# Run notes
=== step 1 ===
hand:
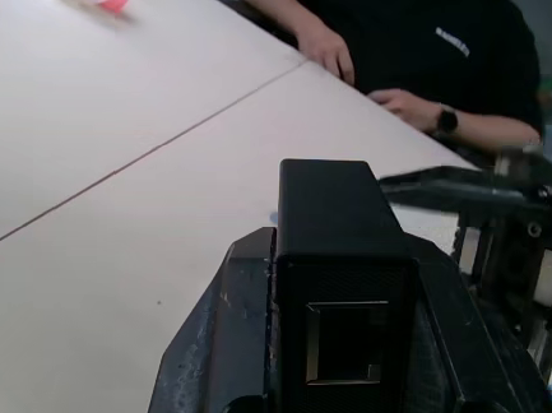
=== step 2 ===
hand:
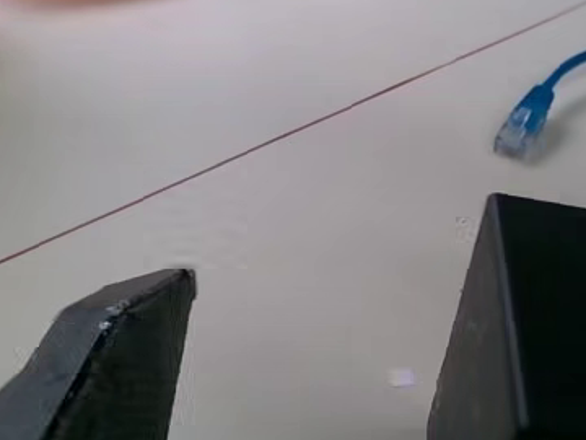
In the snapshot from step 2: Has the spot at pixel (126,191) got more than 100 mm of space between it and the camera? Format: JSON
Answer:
{"result": true}
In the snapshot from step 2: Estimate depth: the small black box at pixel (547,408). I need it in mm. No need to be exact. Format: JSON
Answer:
{"result_mm": 70}
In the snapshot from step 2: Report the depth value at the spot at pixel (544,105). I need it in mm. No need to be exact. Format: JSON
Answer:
{"result_mm": 268}
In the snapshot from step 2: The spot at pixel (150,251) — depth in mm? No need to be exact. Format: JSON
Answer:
{"result_mm": 207}
